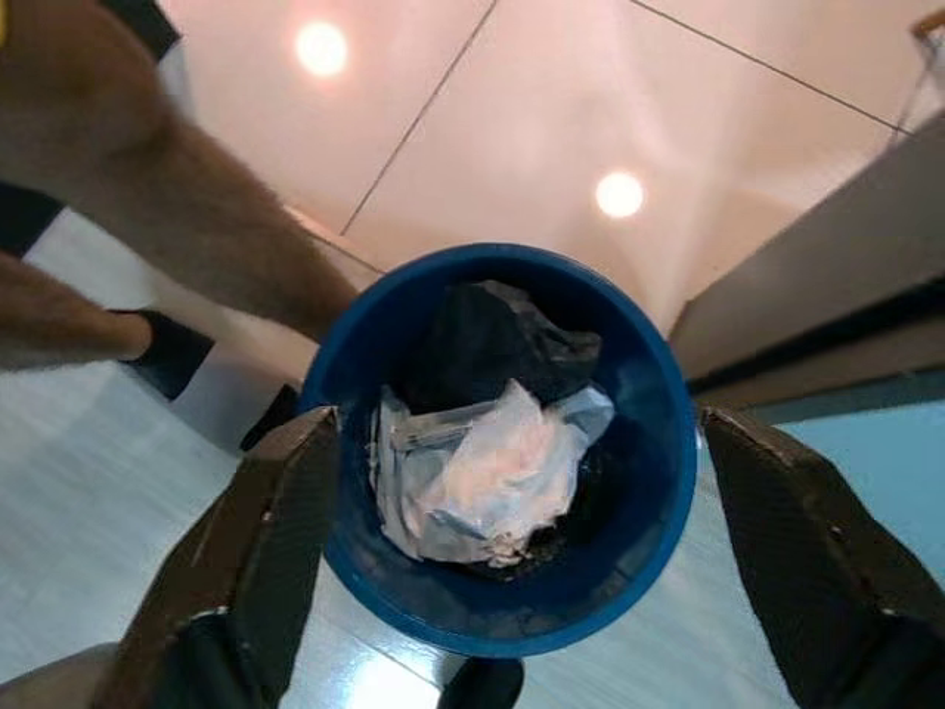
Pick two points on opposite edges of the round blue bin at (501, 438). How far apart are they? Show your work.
Real size ≈ 30.2 cm
Endpoints: (470, 245), (536, 653)
Size in pixels = √((536 - 470)² + (653 - 245)²) = 413 px
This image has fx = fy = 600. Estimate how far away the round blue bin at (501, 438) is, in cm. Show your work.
Distance = focal length × real size / size in pixels = 600 × 30.2 / 413 = 43.9 cm
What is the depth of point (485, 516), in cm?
50.9
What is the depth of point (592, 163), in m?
0.80
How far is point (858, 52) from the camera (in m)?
0.86
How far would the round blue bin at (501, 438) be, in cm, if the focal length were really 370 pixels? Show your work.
Distance = focal length × real size / size in pixels = 370 × 30.2 / 413 = 27.1 cm
